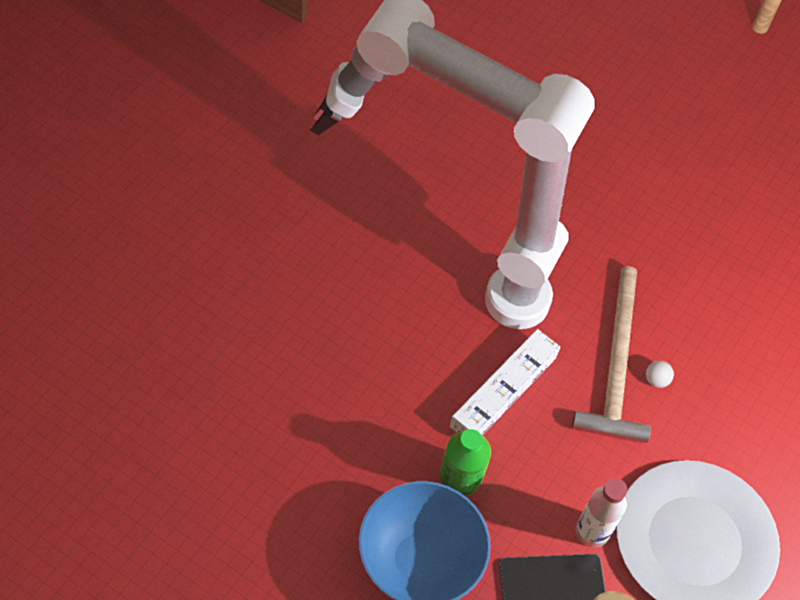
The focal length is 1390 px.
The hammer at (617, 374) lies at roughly 6.7 feet from the camera.
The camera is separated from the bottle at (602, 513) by 6.0 feet.
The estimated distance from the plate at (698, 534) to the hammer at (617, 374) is 0.8 feet.
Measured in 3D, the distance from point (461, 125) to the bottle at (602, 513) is 2.4 feet.
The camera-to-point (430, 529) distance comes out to 6.3 feet.
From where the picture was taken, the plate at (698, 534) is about 6.4 feet away.
